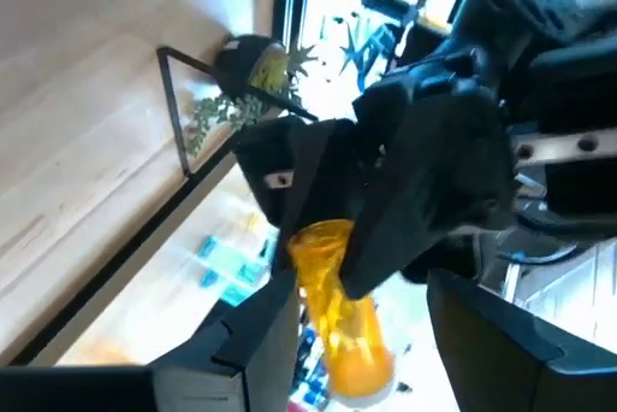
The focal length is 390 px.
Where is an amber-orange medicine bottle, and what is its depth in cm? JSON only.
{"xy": [345, 321], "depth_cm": 13.2}
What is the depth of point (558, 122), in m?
0.14
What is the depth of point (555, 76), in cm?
14.0
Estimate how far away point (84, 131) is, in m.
0.35
